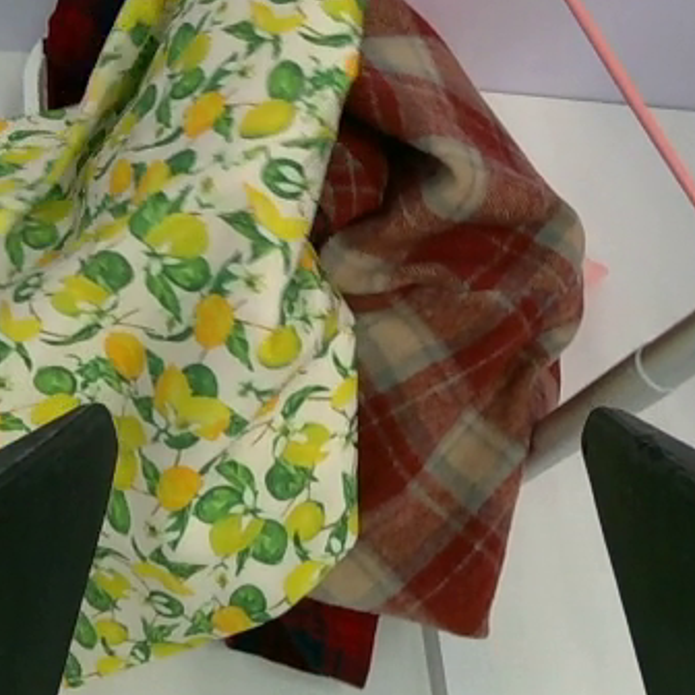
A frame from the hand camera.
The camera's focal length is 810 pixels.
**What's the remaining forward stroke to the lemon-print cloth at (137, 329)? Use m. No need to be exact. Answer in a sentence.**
Along where the gripper points, the separation between its tips and the lemon-print cloth at (137, 329) is 0.14 m.

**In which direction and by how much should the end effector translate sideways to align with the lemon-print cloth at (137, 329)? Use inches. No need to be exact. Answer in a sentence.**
The left/right gap between the gripper fingers and the lemon-print cloth at (137, 329) measures 4 in to the left.

